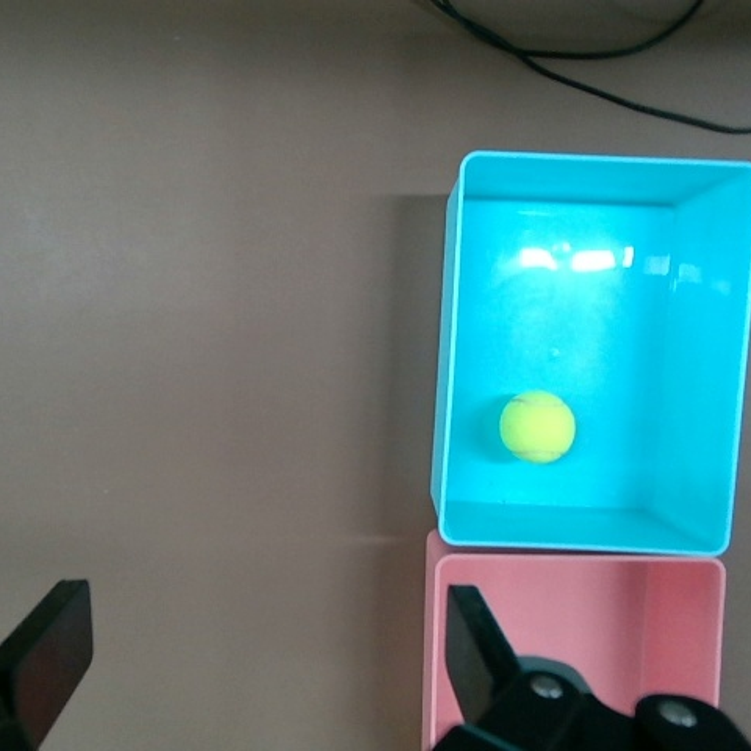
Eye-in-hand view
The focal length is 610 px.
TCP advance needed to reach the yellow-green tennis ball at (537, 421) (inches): 14.4
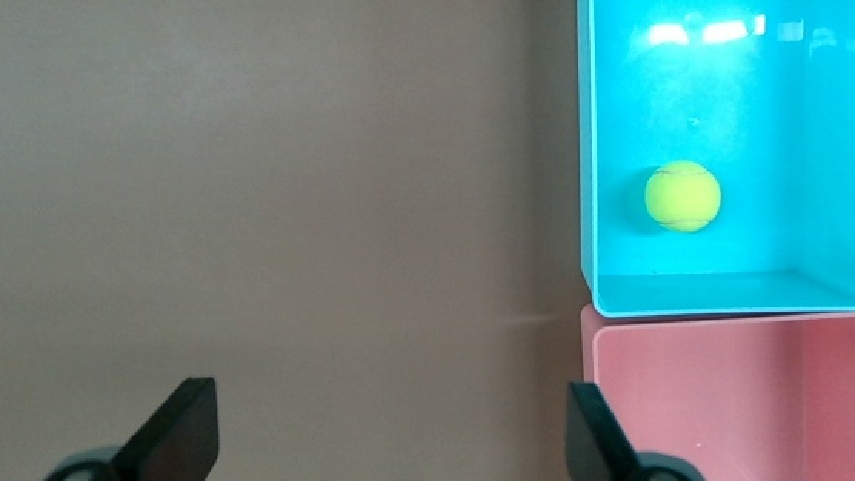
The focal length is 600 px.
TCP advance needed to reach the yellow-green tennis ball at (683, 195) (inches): 14.4
